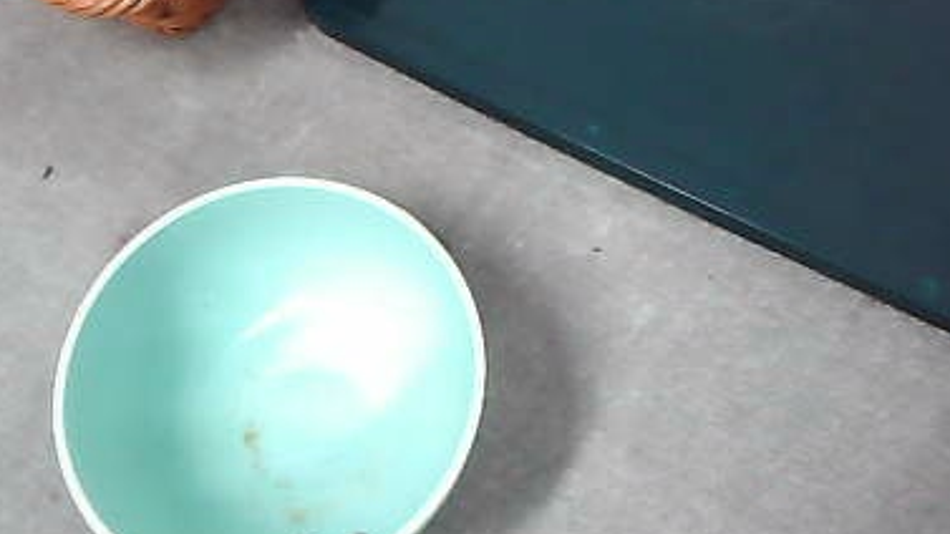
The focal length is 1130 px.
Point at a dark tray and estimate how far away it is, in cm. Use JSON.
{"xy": [795, 3], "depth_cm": 36.9}
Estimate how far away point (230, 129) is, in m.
0.404
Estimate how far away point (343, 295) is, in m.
0.359
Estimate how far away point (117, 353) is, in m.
0.339
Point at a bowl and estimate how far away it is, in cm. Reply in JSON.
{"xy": [268, 384], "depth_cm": 36.2}
